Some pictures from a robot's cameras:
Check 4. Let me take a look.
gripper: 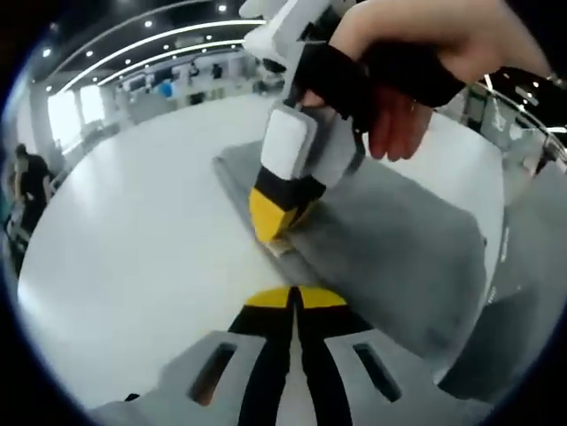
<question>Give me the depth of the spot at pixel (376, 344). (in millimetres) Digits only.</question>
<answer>52</answer>
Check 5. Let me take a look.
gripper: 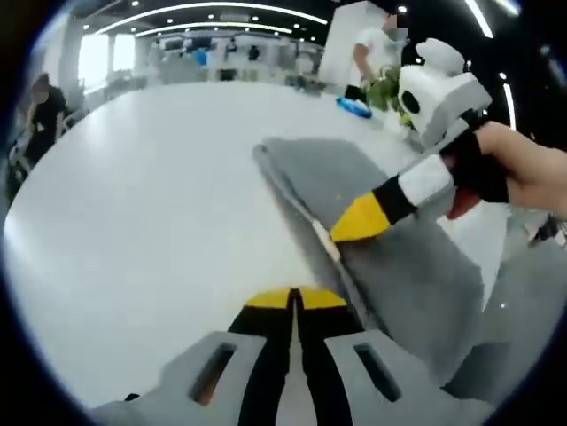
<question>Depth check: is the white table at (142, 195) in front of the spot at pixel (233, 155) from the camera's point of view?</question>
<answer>yep</answer>
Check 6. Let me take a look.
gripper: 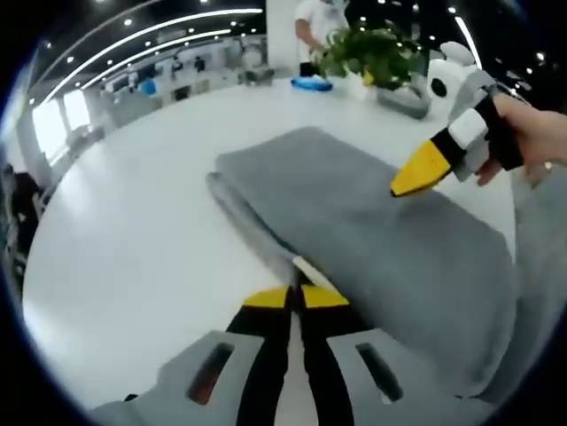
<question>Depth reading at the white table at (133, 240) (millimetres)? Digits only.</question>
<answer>152</answer>
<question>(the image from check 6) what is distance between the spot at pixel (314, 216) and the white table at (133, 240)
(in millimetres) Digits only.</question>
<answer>195</answer>
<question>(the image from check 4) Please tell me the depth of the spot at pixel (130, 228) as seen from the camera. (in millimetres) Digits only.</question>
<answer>166</answer>
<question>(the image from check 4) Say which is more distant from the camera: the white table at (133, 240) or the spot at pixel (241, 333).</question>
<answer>white table at (133, 240)</answer>
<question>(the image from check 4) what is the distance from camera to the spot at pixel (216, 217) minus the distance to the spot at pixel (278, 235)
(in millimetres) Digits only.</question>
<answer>35</answer>
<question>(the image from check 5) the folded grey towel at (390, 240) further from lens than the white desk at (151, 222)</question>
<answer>yep</answer>
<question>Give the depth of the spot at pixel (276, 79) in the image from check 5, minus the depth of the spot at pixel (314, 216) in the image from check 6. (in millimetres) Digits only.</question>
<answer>2191</answer>
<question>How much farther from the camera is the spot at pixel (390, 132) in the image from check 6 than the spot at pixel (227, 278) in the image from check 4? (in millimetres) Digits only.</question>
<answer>199</answer>
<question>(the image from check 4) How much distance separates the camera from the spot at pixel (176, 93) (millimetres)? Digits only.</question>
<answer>2075</answer>
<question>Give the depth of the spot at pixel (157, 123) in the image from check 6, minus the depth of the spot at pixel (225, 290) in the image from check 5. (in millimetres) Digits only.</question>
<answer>342</answer>
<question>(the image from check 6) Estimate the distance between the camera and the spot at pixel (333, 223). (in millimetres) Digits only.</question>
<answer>146</answer>
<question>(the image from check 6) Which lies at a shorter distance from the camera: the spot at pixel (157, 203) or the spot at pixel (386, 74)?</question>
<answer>spot at pixel (157, 203)</answer>
